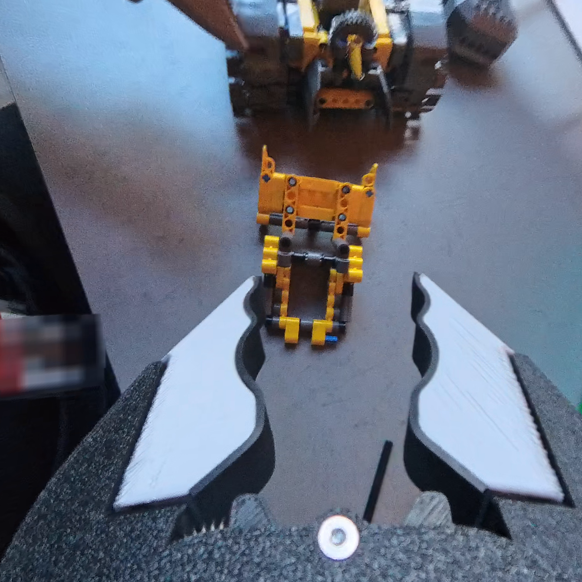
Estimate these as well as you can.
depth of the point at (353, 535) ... 50 millimeters
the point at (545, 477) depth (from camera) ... 55 millimeters
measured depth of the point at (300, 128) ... 278 millimeters
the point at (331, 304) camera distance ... 215 millimeters
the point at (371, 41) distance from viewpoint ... 216 millimeters
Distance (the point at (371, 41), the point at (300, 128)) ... 78 millimeters
